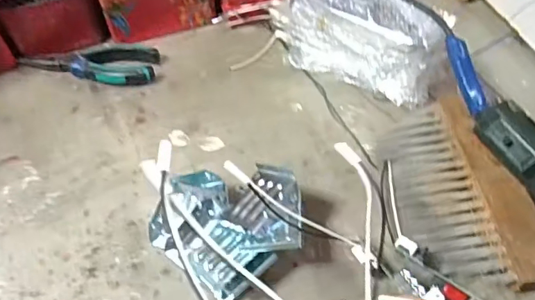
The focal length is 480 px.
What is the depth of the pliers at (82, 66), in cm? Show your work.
Opposite edges: (19, 62), (160, 62)
True size parallel to the image plane ≈ 15.9 cm
Apparent size = 160 - 19 = 141 px
Depth = focal length · true size / apparent size = 480 · 15.9 / 141 = 54.1 cm
